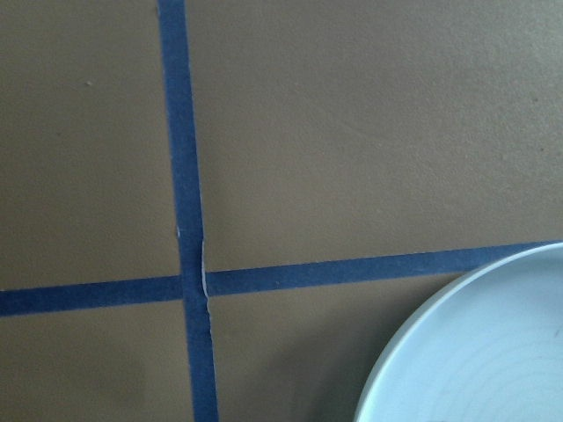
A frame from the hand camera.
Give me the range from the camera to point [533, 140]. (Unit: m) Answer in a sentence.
In camera coordinates, point [533, 140] has a depth of 0.179 m.

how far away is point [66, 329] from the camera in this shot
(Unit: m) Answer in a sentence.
From the viewpoint of this photo, point [66, 329] is 0.161 m away.

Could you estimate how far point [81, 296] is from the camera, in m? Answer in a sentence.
Along the camera's viewing axis, point [81, 296] is 0.160 m out.

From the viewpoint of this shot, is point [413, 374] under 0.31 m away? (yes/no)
yes

